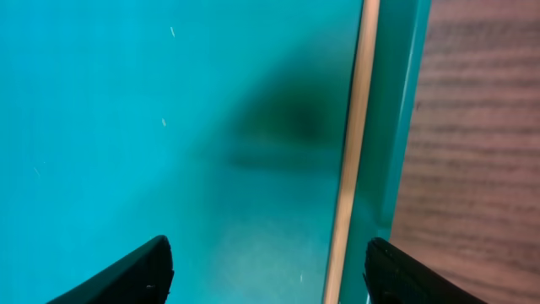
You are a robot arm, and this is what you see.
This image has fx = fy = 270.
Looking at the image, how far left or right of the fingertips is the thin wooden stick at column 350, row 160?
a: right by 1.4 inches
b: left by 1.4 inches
a
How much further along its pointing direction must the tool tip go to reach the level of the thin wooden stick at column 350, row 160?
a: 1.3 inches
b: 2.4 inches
a
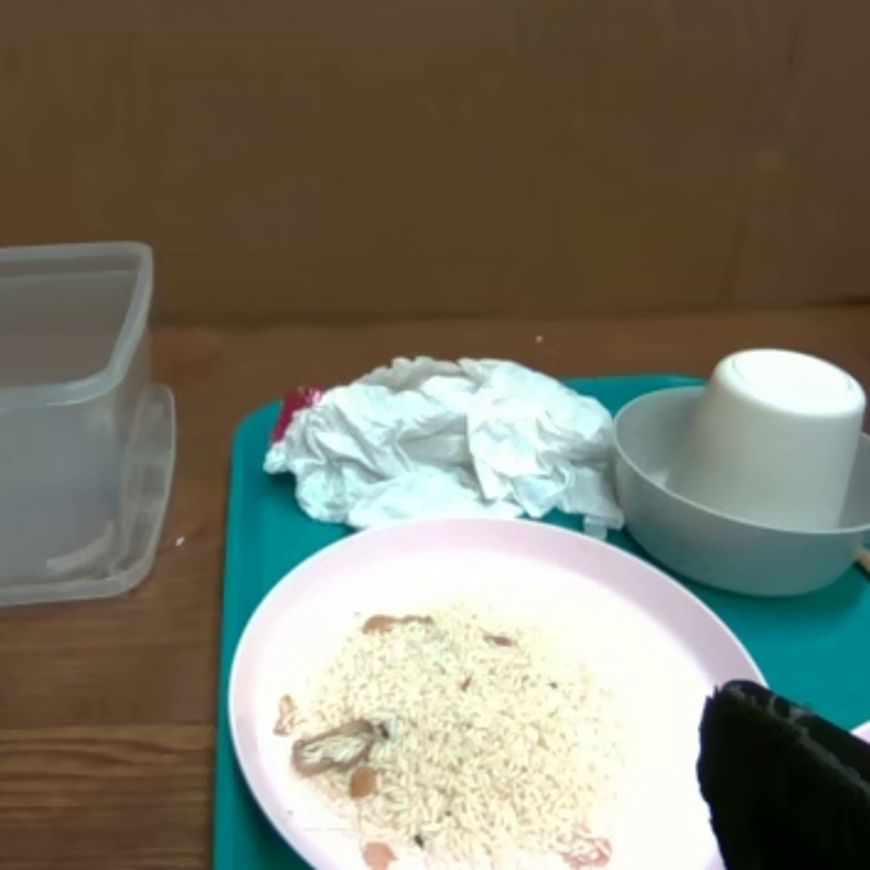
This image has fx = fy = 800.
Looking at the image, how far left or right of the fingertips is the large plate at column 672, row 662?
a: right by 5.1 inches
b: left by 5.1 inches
a
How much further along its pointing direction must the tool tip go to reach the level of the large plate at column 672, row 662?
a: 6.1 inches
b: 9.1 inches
a
